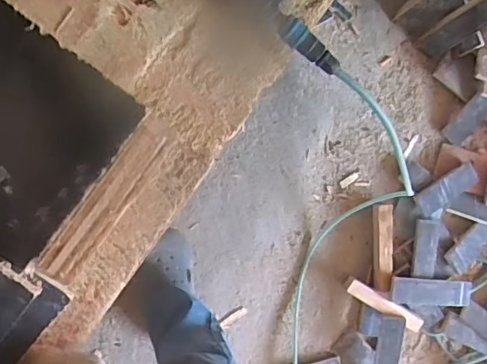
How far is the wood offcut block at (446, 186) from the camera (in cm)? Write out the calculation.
Edges: (416, 209), (476, 171)
Physical size ~ 17.7 cm
Size in the image = sqrt((476 - 416)**2 + (209 - 171)**2) = 71 px
Focal length ~ 520 px
Distance = focal length * physical size / size in the image = 520 * 17.7 / 71 = 129.6 cm
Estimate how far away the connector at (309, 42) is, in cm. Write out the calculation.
Edges: (283, 22), (334, 73)
Physical size ~ 7.7 cm
Size in the image = sqrt((334 - 283)**2 + (73 - 22)**2) = 72 px
Distance = focal length * physical size / size in the image = 520 * 7.7 / 72 = 55.6 cm
